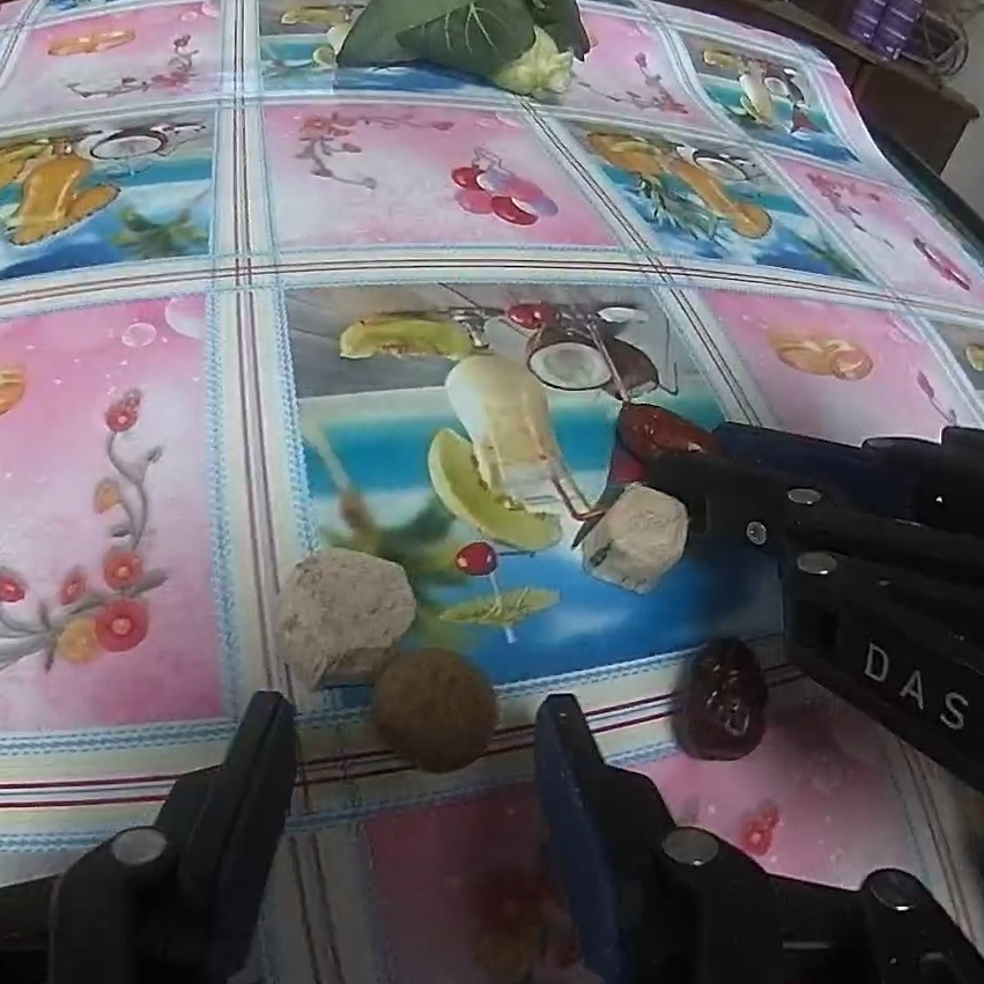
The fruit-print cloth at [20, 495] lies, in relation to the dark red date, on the left side of it in the image.
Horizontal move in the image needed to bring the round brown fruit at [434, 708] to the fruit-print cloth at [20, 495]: left.
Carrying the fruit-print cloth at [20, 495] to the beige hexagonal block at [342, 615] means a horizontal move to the right in the frame.
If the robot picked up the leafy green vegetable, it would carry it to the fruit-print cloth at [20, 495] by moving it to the left in the frame.
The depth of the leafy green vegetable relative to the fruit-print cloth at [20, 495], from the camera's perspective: farther.
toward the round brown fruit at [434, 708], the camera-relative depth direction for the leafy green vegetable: closer
